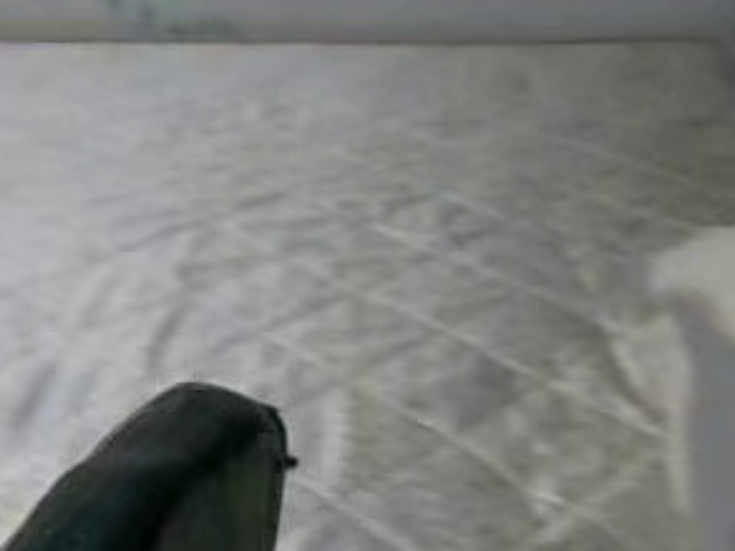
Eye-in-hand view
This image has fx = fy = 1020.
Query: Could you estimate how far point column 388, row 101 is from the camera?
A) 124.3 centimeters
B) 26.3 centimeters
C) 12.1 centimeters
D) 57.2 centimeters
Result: A) 124.3 centimeters
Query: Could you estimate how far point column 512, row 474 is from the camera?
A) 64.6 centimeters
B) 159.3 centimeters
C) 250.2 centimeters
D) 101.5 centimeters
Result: A) 64.6 centimeters
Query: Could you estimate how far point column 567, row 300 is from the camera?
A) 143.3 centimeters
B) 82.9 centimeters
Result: B) 82.9 centimeters
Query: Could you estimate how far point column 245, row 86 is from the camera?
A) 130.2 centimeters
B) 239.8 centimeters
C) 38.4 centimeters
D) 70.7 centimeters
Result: A) 130.2 centimeters
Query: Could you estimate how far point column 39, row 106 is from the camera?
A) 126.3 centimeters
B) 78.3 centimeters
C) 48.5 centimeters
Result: A) 126.3 centimeters
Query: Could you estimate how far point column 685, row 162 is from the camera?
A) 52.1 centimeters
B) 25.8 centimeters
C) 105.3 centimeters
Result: C) 105.3 centimeters
